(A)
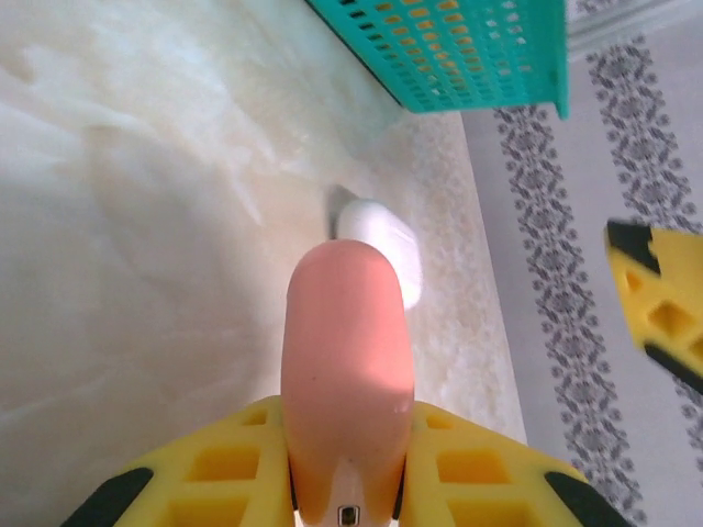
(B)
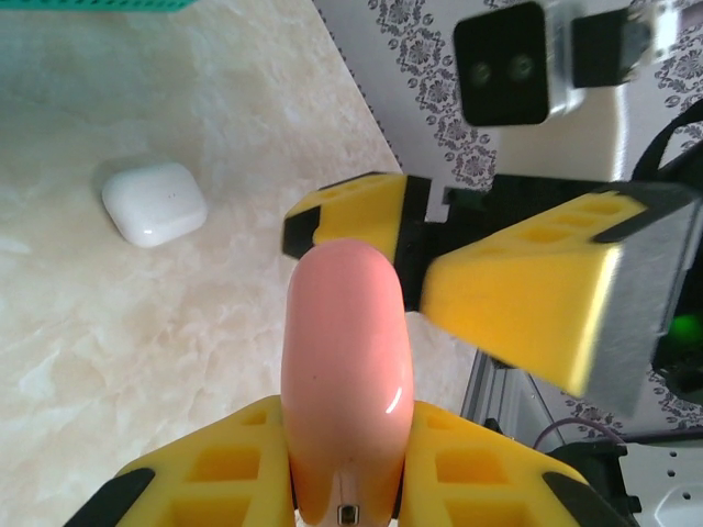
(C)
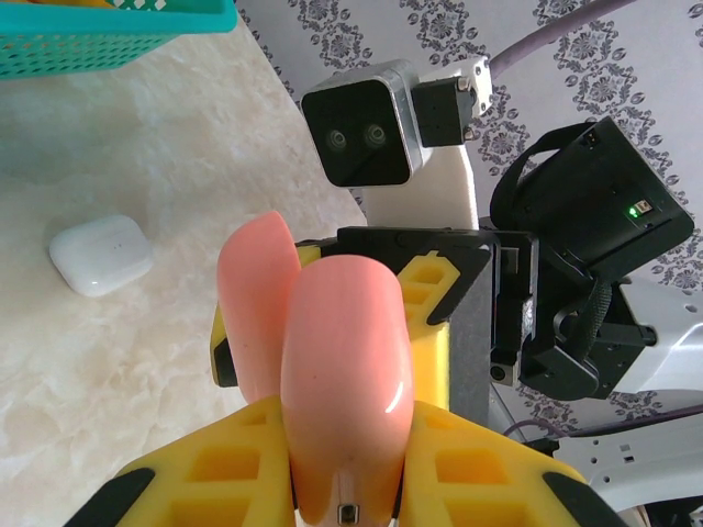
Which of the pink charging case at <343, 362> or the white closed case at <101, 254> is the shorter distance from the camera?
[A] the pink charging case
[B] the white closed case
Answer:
A
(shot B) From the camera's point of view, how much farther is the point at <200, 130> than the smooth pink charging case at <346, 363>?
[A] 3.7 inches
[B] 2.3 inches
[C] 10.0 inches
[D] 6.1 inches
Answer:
C
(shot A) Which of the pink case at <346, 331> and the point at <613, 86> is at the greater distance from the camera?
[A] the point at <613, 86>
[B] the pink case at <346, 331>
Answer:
A
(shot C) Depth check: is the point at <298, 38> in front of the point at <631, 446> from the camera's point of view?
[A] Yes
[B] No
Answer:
B
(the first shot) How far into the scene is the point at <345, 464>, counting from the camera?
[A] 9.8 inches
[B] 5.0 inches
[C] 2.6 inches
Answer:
C
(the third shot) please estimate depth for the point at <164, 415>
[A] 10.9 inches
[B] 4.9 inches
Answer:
A
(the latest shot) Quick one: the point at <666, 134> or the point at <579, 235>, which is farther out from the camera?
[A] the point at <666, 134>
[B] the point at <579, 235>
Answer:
A
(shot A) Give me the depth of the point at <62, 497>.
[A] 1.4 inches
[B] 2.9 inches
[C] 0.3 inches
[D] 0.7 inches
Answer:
B
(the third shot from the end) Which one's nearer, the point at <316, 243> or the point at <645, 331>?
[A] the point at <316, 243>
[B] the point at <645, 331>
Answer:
B
